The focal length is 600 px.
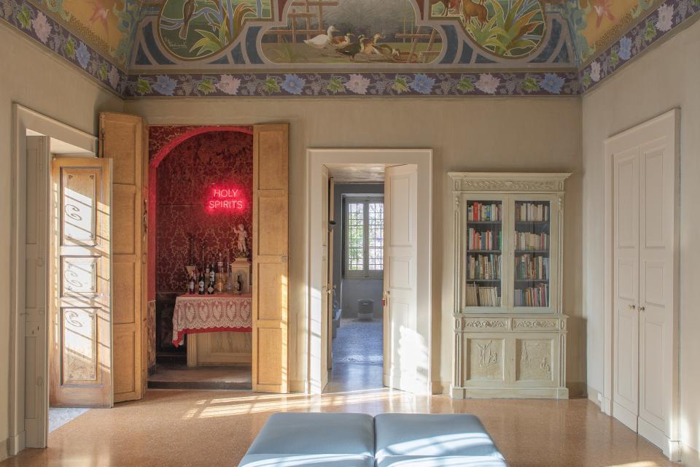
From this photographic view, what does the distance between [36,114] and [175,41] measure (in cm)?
213

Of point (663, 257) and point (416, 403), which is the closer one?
point (663, 257)

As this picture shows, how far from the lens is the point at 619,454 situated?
501 centimetres

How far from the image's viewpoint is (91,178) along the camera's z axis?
6234mm

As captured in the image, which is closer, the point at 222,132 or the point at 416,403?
the point at 416,403

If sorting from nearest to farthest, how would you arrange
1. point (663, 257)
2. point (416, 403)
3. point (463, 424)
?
point (463, 424), point (663, 257), point (416, 403)

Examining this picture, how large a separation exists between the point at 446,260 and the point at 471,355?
1.13 m

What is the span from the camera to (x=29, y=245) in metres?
5.16

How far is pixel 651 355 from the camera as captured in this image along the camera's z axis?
5332 millimetres

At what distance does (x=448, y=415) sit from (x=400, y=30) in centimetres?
429

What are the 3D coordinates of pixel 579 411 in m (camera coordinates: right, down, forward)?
(2.42, 1.87, 6.34)

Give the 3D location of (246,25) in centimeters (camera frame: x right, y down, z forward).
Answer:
(-117, -234, 677)

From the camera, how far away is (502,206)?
22.7 feet

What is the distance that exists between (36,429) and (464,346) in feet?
14.3

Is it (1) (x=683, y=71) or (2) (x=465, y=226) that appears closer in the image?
(1) (x=683, y=71)

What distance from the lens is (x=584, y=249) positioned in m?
6.98

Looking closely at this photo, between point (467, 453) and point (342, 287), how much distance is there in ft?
34.0

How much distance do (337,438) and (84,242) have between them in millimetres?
3698

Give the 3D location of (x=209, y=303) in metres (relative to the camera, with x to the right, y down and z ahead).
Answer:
(-1.83, 0.91, 7.84)

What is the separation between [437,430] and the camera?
4156mm

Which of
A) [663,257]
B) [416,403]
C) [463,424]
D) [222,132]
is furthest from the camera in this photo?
[222,132]

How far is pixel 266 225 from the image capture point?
6984 mm

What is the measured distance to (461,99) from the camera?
278 inches
